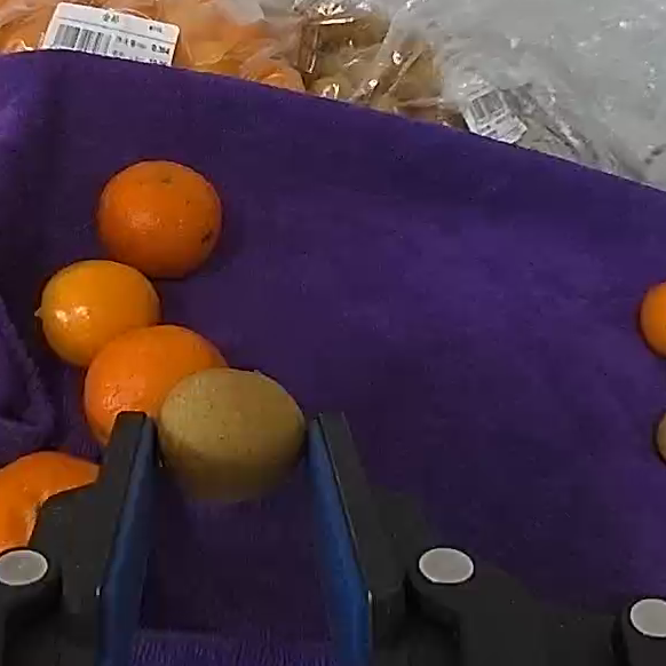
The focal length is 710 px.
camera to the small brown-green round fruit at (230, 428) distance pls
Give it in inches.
4.4 inches or so.
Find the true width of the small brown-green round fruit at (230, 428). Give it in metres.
My estimate is 0.025 metres.
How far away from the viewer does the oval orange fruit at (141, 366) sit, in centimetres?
About 17.1 centimetres from the camera.
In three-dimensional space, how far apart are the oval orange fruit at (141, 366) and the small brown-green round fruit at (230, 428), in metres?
They're about 0.062 metres apart.
